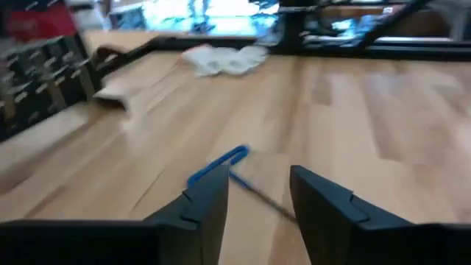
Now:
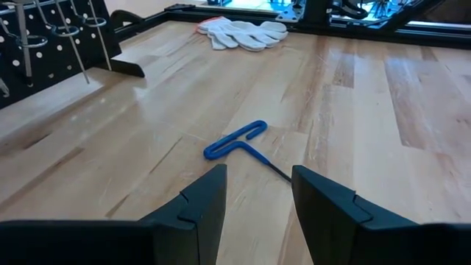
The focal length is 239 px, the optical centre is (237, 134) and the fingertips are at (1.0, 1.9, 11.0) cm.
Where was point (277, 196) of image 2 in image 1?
[261, 220]
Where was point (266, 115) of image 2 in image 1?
[249, 139]
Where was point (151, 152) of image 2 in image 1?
[136, 185]
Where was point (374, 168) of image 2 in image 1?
[353, 184]
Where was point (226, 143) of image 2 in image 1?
[210, 171]
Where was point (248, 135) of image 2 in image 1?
[232, 160]
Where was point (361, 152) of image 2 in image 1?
[341, 169]
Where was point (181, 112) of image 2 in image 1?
[165, 141]
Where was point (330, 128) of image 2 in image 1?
[311, 148]
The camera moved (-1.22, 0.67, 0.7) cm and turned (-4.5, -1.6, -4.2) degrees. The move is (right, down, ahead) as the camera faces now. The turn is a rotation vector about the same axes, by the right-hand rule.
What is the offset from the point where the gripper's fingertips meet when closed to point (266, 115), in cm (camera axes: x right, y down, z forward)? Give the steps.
Same point in image 1: (249, 139)
Lens distortion: small, but the parallax is too slight for a reliable depth
Depth by eye ≈ 28.2 cm
Right of the camera = (x − centre x) × depth / focal length = (266 − 237) × 28.2 / 239 = 3.4 cm
Down from the camera = (y − centre y) × depth / focal length = (115 − 134) × 28.2 / 239 = -2.2 cm
Offset = (right, down, depth) − fingertips = (3.4, -2.2, 28.2) − (1.0, 1.9, 11.0) = (2.4, -4.1, 17.2) cm
Between the fingers? no
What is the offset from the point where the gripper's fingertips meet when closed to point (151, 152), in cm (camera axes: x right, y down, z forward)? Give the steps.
Same point in image 1: (136, 185)
Lens distortion: small
Corrected for the turn = (136, 185) rotated by (4.5, 1.6, 4.2) degrees = (142, 158)
Shift in x = 142 − 151 = -9 px, too small to triangulate
Depth by eye ≈ 23.4 cm
Right of the camera = (x − centre x) × depth / focal length = (151 − 237) × 23.4 / 239 = -8.4 cm
Down from the camera = (y − centre y) × depth / focal length = (152 − 134) × 23.4 / 239 = 1.8 cm
Offset = (right, down, depth) − fingertips = (-8.4, 1.8, 23.4) − (1.0, 1.9, 11.0) = (-9.4, -0.1, 12.4) cm
Between the fingers? no
